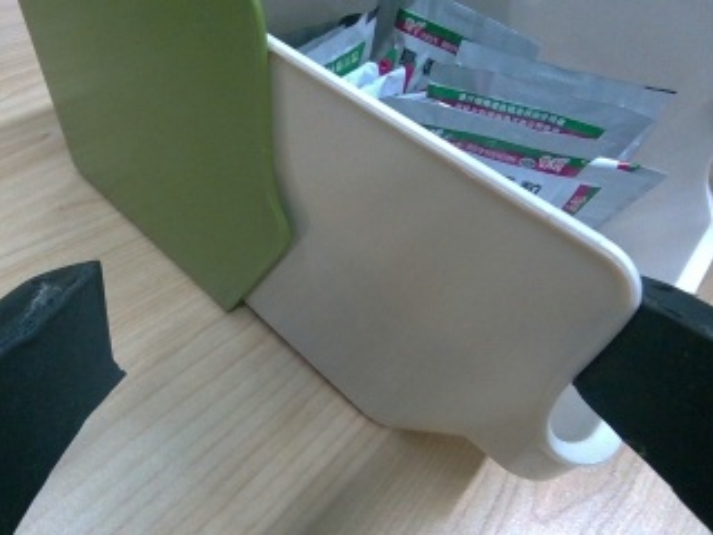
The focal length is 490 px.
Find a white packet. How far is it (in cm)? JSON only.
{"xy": [571, 114], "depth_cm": 15.8}
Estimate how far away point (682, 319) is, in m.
0.064
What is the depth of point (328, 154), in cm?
9.7
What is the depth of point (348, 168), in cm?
9.4
